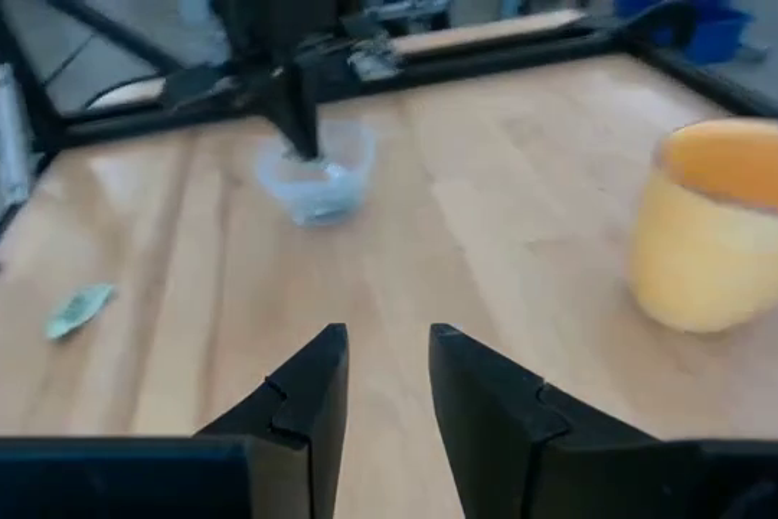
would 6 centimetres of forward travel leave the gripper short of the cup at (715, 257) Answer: Yes
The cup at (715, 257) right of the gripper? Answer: Yes
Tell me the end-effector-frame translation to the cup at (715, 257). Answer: Right: 17.6 centimetres, down: 2.3 centimetres and forward: 12.1 centimetres
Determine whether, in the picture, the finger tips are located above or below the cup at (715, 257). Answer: Below
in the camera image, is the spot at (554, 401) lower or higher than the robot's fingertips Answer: Lower
